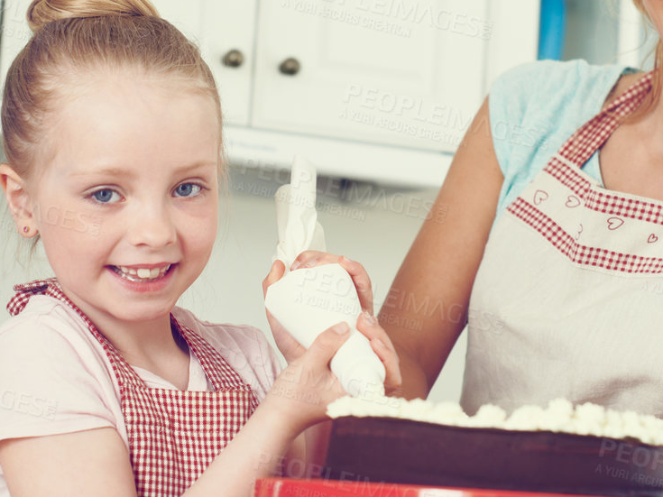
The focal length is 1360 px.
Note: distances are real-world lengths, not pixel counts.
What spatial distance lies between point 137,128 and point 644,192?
525 mm

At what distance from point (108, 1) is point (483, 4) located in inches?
41.7

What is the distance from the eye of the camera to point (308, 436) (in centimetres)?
104

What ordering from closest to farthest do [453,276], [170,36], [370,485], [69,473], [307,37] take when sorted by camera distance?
[370,485] < [69,473] < [170,36] < [453,276] < [307,37]

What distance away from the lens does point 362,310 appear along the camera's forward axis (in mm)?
903

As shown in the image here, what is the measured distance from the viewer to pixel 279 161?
190 cm

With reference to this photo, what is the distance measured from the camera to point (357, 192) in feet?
7.44

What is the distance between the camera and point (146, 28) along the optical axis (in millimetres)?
1009

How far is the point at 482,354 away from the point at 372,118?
79cm

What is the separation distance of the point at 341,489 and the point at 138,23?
464 mm

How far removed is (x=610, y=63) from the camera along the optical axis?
7.27 ft

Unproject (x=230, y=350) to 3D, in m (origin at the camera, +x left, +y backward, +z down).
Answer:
(0.08, -1.11, 0.08)

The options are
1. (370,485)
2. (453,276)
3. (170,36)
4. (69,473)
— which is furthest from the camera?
(453,276)

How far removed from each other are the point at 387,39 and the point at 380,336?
117cm

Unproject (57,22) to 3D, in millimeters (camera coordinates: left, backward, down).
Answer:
(209, -1032, -172)

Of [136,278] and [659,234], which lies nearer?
[136,278]

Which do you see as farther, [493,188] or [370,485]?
[493,188]

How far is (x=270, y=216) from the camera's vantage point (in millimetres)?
2231

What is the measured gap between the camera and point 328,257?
0.91 m

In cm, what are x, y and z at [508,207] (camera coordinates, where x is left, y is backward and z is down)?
(-17, -128, -4)

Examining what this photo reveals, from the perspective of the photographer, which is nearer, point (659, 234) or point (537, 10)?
point (659, 234)

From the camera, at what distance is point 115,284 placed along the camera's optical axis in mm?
938

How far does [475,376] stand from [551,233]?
0.49ft
